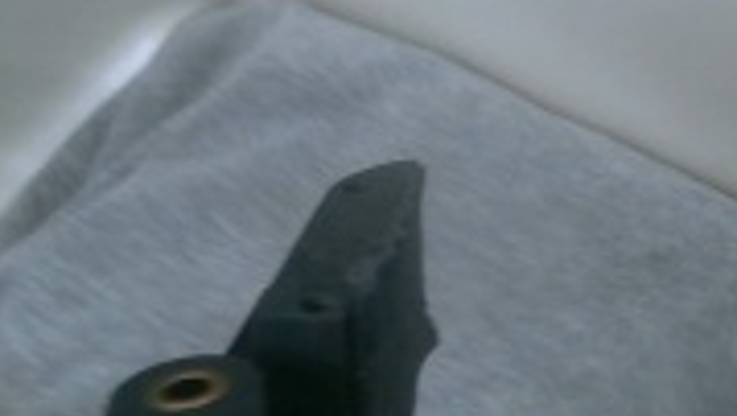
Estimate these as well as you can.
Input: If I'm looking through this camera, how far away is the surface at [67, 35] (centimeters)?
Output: Roughly 26.6 cm.
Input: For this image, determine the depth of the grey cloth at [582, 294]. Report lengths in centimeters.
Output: The grey cloth at [582, 294] sits about 17.3 cm away.
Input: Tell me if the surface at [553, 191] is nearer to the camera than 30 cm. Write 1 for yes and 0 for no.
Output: 1
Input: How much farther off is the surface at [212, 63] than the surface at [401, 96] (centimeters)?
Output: Around 4.0 cm deeper.
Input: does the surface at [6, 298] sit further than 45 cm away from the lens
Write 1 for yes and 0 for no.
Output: 0
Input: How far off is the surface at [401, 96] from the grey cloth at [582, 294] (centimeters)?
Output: That's roughly 6.6 cm.
